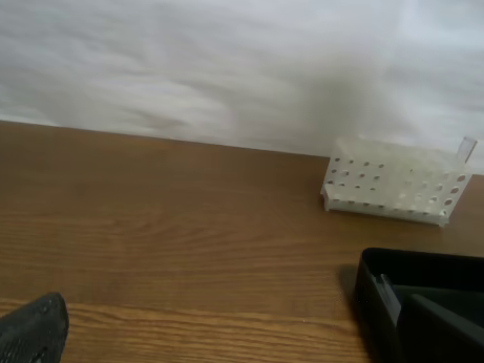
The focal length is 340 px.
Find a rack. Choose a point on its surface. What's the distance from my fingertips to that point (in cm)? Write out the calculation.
Where the fingertips would meet: at (231, 315), depth ~ 9.7 cm
Rack: at (395, 182), depth ~ 46.5 cm
Ahead = object depth - fingertip depth = 46.5 - 9.7 = 36.8 cm
Right of the fingertips ~ 22.5 cm
Down from the fingertips ~ -4.7 cm
Straight-line distance = sqrt(ahead**2 + right**2 + down**2) = sqrt(36.8**2 + 22.5**2 + (-4.7)**2) = 43.4 cm
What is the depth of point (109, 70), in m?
0.56
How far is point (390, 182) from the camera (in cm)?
46.5
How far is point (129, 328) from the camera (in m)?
0.28
